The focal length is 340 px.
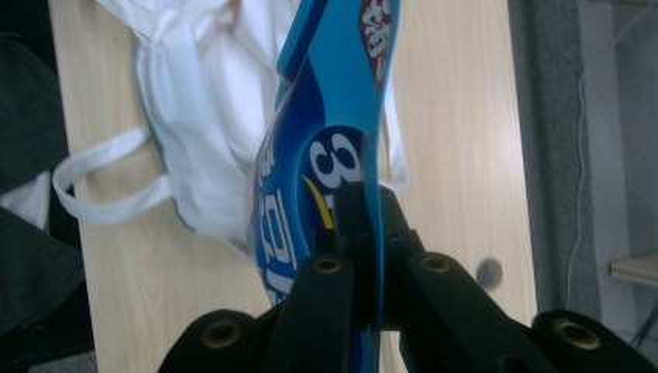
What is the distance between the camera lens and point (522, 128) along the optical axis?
1.316 m

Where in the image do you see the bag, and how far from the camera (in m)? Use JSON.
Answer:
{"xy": [193, 117], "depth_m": 0.345}

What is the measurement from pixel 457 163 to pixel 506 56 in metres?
0.188

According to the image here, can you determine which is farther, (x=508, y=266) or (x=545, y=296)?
(x=545, y=296)

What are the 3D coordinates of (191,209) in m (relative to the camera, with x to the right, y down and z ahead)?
(-0.147, 0.024, 0.363)

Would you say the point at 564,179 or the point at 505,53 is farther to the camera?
the point at 564,179

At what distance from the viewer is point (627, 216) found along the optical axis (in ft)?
4.831

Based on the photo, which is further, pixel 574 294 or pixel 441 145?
pixel 574 294

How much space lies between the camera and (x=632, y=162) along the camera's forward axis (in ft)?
4.863

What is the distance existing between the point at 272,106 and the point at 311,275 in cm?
35.8

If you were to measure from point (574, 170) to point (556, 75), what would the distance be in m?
0.397

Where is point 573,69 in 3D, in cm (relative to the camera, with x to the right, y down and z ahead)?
(101.8, -48.7, 139.0)

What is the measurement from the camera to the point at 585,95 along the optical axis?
4.617 feet

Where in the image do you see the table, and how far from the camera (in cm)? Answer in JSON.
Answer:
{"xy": [457, 117], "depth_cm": 48.6}

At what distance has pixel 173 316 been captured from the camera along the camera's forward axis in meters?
0.380

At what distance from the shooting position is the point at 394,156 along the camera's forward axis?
457mm

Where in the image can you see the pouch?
[326, 117]

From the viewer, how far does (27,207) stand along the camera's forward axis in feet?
1.234

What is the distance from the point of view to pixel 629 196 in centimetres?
147.5

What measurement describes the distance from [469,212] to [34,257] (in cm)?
54.7
